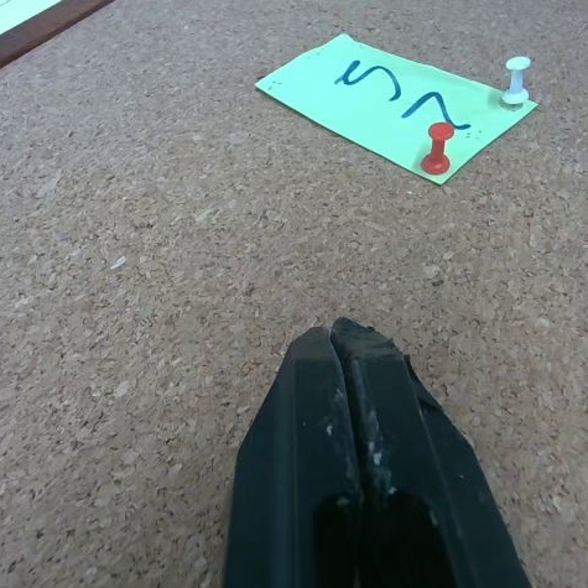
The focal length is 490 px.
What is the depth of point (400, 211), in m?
0.13
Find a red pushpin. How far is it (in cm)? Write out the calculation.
Pixel: (435, 164)
Edge pixels: (434, 174), (440, 121)
Span in the image = √((440 - 434)² + (174 - 121)²) = 53 px
Physical span ≈ 1.4 cm
Depth = focal length × physical span / span in the image = 490 × 1.4 / 53 = 12.9 cm
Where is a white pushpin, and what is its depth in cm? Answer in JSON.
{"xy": [518, 64], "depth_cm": 14.8}
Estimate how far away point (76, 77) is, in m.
0.18
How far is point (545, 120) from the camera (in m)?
0.15
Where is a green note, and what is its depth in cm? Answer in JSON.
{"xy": [383, 99], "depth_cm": 16.2}
